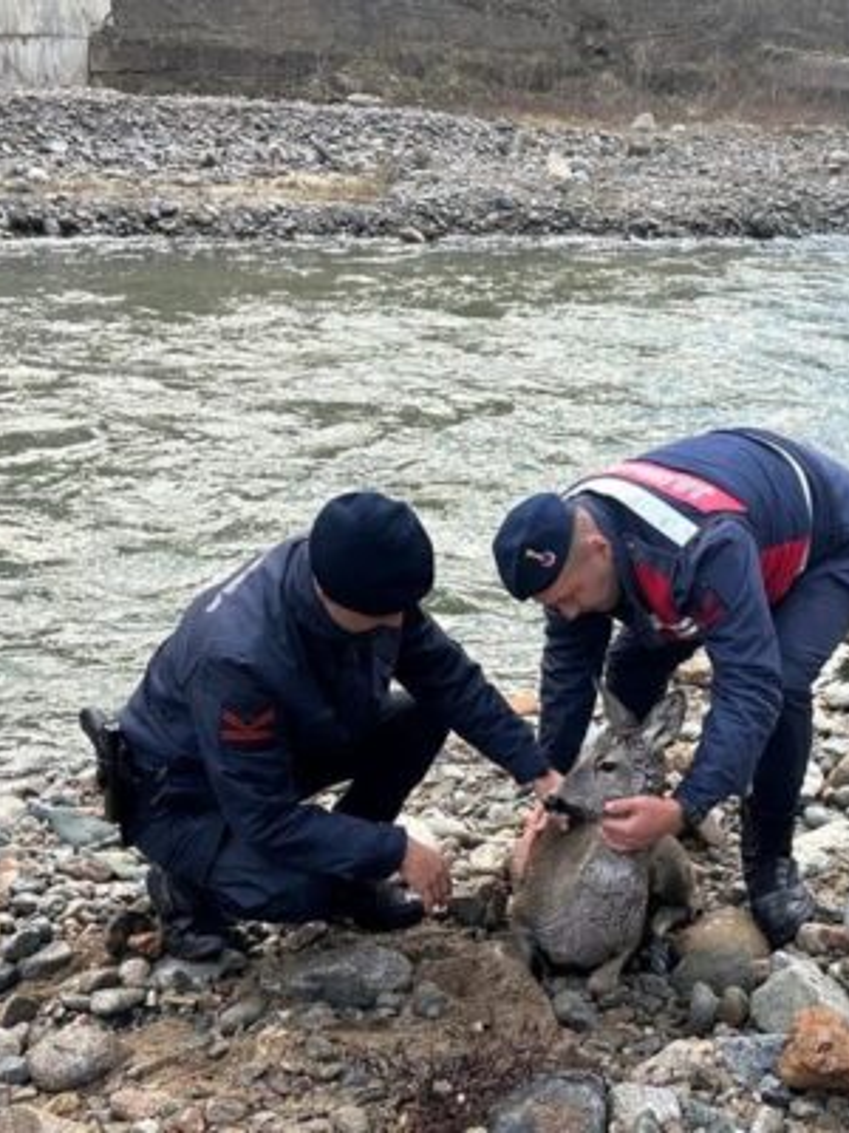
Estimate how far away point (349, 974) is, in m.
3.78
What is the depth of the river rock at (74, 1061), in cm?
349.0
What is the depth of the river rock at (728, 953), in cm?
384.4
